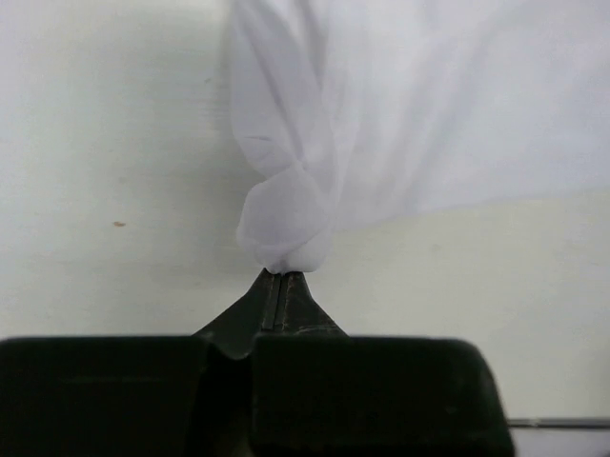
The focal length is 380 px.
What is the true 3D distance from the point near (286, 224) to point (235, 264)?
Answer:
Around 0.052 meters, point to point.
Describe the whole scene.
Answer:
A black two-fingered gripper is at the bottom of the view, with its tips at a bunched part of a white cloth. The cloth spreads toward the upper right over a pale, slightly marked surface. A thin dark line is visible near the lower right corner.
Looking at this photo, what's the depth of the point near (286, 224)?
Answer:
Roughly 0.208 meters.
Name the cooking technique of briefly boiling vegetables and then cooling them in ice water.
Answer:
Blanching
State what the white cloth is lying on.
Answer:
A pale, whitish surface
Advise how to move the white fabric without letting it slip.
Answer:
Pinch a gathered fold firmly between the fingertips and lift it slowly.
